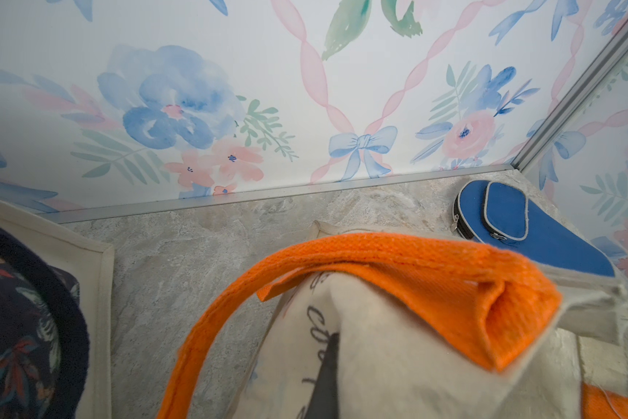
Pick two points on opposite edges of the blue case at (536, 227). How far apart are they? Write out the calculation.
Actual size: about 28.9 cm
Edge pixels: (455, 201), (594, 247)
Size in the image = sqrt((594 - 455)^2 + (247 - 201)^2) = 146 px
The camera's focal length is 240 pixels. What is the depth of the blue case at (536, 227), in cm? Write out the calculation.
Depth = focal length * actual size / size in the image = 240 * 28.9 / 146 = 47.5 cm
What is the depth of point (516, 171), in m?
0.648
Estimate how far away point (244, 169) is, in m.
0.424
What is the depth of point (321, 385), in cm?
6.6
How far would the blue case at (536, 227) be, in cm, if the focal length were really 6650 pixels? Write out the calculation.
Depth = focal length * actual size / size in the image = 6650 * 28.9 / 146 = 1316.3 cm
